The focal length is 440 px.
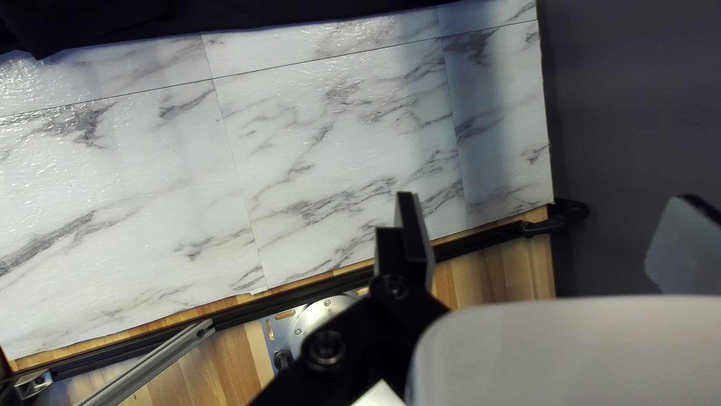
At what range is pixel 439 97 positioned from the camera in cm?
60.4

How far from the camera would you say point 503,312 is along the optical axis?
78 millimetres

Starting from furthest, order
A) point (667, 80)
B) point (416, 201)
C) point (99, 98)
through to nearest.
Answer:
point (667, 80), point (99, 98), point (416, 201)

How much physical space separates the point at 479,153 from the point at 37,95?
55.2 cm

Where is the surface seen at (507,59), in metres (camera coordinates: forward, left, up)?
(0.624, -0.209, 0.205)

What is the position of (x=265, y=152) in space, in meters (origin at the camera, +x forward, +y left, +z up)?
(0.548, 0.119, 0.064)

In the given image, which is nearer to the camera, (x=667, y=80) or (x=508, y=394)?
(x=508, y=394)

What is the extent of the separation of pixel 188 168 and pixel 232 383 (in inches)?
11.72

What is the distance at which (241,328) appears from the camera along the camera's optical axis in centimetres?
58.2

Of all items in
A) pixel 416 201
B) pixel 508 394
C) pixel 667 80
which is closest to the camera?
pixel 508 394

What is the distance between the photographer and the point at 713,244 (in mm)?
125

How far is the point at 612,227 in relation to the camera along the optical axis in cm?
65.2

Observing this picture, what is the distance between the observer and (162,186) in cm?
51.9

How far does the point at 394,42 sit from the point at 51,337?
0.56 metres

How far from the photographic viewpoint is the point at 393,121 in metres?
0.59

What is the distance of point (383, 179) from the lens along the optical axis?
600 millimetres

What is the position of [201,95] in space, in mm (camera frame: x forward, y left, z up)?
(514, 188, 127)

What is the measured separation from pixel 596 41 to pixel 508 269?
349mm

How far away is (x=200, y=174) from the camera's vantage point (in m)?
0.53

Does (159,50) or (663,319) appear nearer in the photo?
(663,319)

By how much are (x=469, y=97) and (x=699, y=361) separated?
0.58 metres

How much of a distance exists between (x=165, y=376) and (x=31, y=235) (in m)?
0.24
